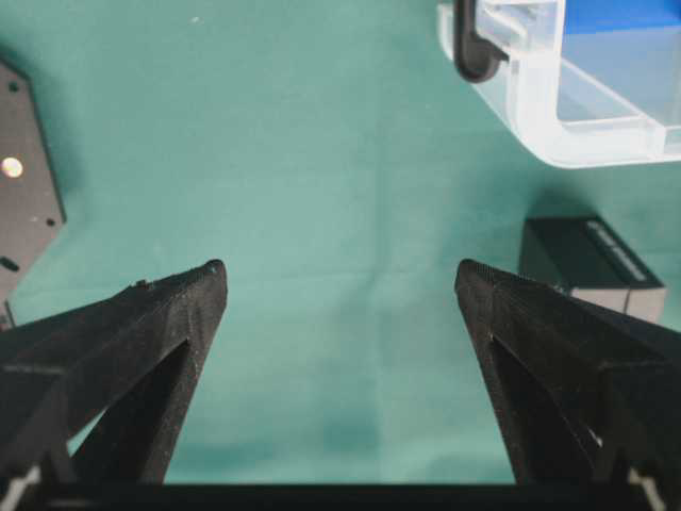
- Which is the more faraway one, the spot at pixel (292, 311) or the spot at pixel (223, 73)? Answer in JSON.
- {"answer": "spot at pixel (292, 311)"}
- How far does the spot at pixel (259, 191) lie from the point of view of this shot in centimeters? Answer in JSON.
- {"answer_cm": 41.3}
- What's the camera depth reading for the spot at pixel (578, 274) in centimeters? Answer in JSON.
- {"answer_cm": 37.1}
- Estimate the camera's range to the spot at pixel (479, 178). Give it in centimeters. Answer in JSON.
- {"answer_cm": 41.7}
- Camera-to-spot at pixel (455, 298) range in centimeters? Answer in JSON.
- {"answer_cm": 45.7}
- Work out how far the spot at pixel (176, 72) is from the camera's viewpoint. Give it in centimeters. Answer in JSON.
- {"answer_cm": 37.8}
- How far do you reckon the spot at pixel (479, 178) is from the spot at pixel (292, 311) in centimeters? Answer in JSON.
- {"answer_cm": 15.0}
